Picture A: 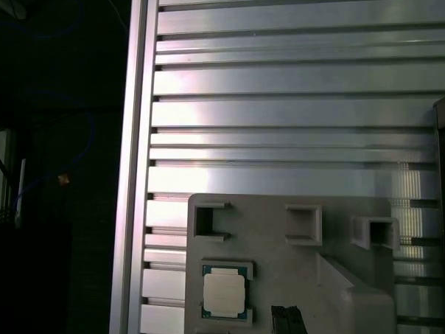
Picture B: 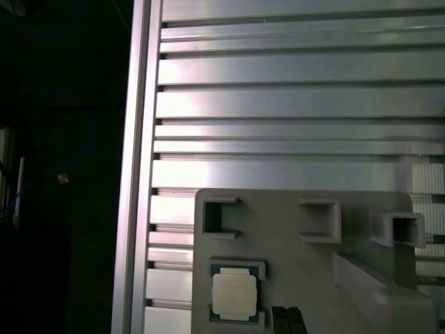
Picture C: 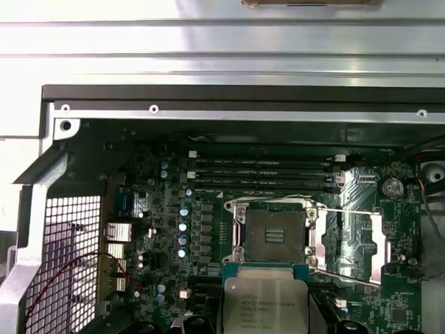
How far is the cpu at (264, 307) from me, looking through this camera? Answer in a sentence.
The range from the camera to the cpu at (264, 307) is 13.9 centimetres.

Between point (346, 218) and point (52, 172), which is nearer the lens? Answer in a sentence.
Of point (52, 172) and point (346, 218), the one in front from the camera's view is point (52, 172).

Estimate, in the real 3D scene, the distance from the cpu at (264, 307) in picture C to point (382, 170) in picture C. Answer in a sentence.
Taking depth into account, the cpu at (264, 307) in picture C and point (382, 170) in picture C are 21.3 centimetres apart.

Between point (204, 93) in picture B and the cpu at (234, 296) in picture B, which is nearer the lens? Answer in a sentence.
Checking the cpu at (234, 296) in picture B against point (204, 93) in picture B, the one with less depth is the cpu at (234, 296) in picture B.

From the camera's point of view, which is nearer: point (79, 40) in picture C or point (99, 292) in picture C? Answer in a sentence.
Weighing point (79, 40) in picture C against point (99, 292) in picture C for camera distance, the nearer is point (99, 292) in picture C.

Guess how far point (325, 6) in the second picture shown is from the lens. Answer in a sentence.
From where the picture was taken, point (325, 6) in the second picture shown is about 31.3 centimetres away.

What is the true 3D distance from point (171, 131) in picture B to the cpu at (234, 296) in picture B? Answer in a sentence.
A string stretched from point (171, 131) in picture B to the cpu at (234, 296) in picture B would measure 18.4 centimetres.

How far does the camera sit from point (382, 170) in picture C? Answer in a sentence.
Looking through the camera, point (382, 170) in picture C is about 28.6 centimetres away.

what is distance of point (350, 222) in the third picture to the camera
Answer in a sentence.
The estimated depth of point (350, 222) in the third picture from the camera is 28.5 centimetres.

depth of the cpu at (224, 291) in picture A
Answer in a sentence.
Relative to the camera, the cpu at (224, 291) in picture A sits at a depth of 29.9 centimetres.

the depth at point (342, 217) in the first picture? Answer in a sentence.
The depth of point (342, 217) in the first picture is 30.4 centimetres.

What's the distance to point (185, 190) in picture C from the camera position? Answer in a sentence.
Point (185, 190) in picture C appears at a camera distance of 29.7 centimetres.

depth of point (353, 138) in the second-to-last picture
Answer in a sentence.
Along the camera's viewing axis, point (353, 138) in the second-to-last picture is 29.9 centimetres out.

